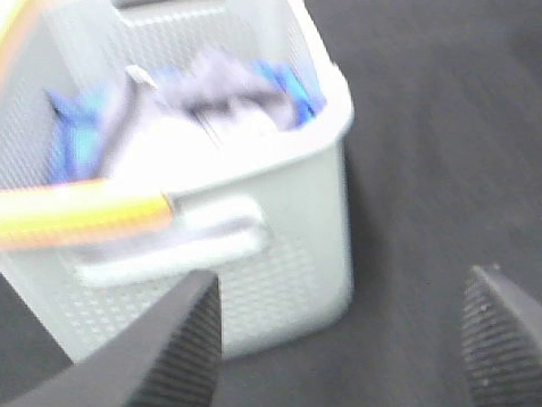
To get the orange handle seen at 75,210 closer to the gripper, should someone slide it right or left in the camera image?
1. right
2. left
1

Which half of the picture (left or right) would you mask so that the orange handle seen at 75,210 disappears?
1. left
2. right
1

